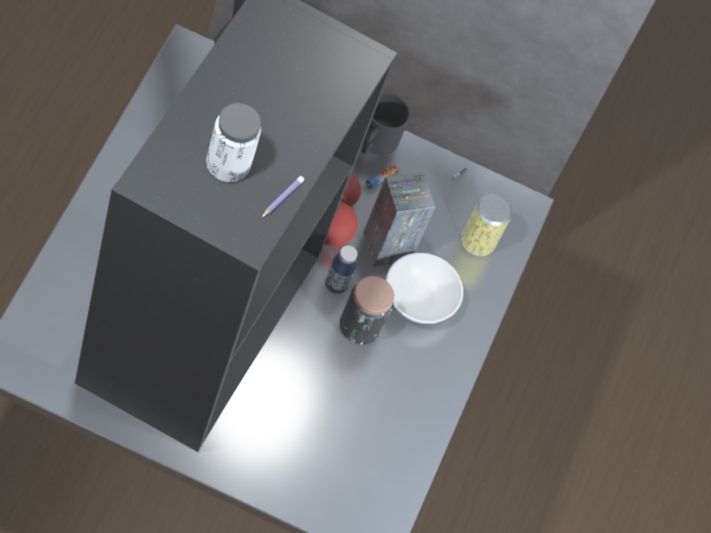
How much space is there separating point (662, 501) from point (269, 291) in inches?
61.70

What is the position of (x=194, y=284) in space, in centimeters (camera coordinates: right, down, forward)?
(-24.0, 2.7, 303.0)

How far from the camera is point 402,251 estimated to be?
3.688 m

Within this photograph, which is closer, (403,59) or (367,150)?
(367,150)

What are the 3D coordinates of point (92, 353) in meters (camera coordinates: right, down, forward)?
(-0.433, 0.143, 3.359)

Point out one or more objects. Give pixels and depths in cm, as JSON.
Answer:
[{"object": "pen", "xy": [283, 195], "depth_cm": 297.4}, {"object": "mug", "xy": [387, 125], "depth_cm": 386.5}]

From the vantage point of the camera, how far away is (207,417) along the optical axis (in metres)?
3.344

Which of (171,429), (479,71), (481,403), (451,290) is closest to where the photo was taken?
(171,429)

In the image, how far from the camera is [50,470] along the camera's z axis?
425.6 centimetres

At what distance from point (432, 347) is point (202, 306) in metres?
0.699

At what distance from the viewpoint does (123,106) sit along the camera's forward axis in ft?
15.519

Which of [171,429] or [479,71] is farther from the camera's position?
[479,71]

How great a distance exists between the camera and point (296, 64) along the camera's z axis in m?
3.102

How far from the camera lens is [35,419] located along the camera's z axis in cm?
430.5

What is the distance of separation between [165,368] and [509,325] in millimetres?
1522

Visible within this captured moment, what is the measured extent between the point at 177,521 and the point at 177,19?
128.7 centimetres

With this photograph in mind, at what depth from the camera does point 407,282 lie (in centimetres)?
370.5

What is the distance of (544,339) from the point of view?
4.653m
